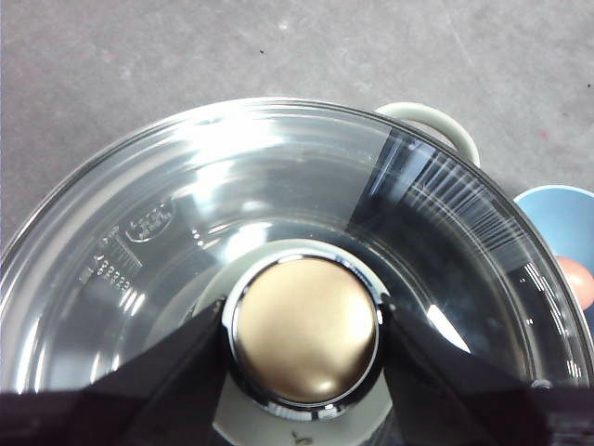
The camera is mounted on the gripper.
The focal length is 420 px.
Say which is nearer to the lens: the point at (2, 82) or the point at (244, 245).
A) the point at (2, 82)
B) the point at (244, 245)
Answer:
B
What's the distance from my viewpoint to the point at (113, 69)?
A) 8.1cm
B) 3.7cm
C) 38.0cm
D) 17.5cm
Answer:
C
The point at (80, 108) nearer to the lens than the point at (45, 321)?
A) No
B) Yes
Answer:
A
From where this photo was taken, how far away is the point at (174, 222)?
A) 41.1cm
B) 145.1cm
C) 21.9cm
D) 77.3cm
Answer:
C
